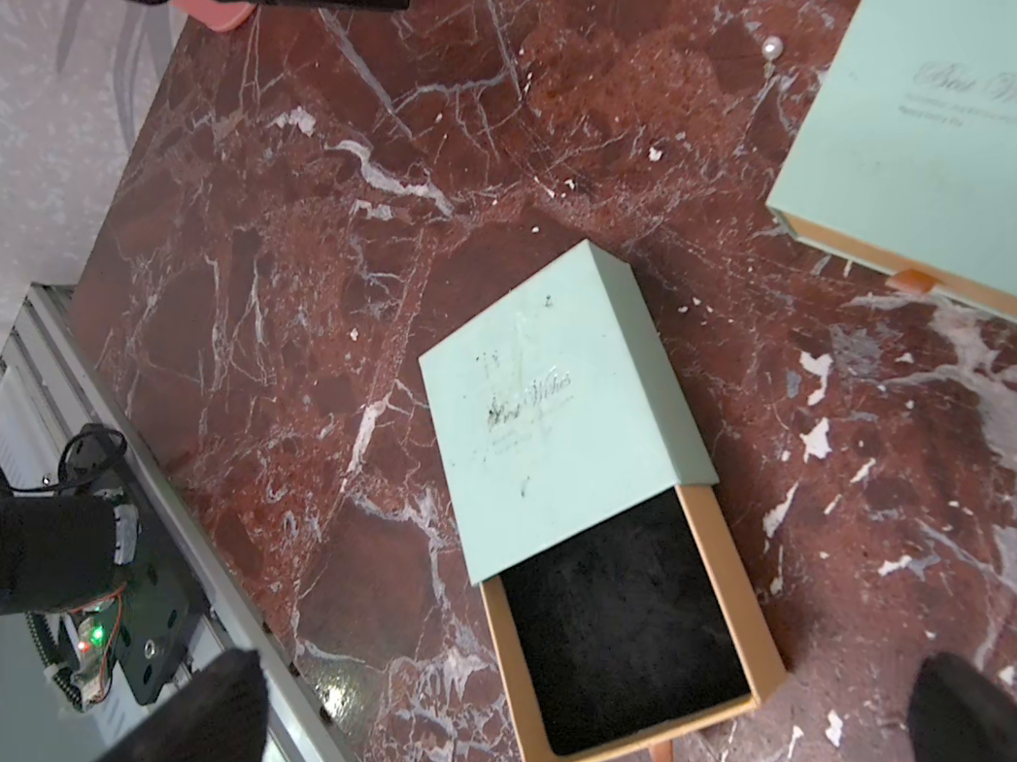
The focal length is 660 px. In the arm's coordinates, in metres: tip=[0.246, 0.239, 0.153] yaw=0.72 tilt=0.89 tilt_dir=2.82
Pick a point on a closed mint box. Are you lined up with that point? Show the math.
Closed mint box: pixel (1012, 123)
Where the gripper would land if it went straight down: (821, 584)
Offset right in the image ≈ 0.070 m
Offset up in the image ≈ 0.117 m
Image right, in the arm's axes = (cos(yaw), sin(yaw)) = (cos(0.72), sin(0.72)) = (0.752, 0.659)
Image up, in the arm's axes = (-sin(yaw), cos(yaw)) = (-0.659, 0.752)
Move = offset right · image right + offset up · image up = 0.070 · (0.752, 0.659) + 0.117 · (-0.659, 0.752) = (-0.024, 0.134) m
New position = tip + move = (0.246, 0.239) + (-0.024, 0.134) = (0.222, 0.373) m
Length of the move = √((-0.024)² + 0.134²) = 0.136 m
Lined up (within 0.02 m)? 0.136 ≥ 0.02, so no
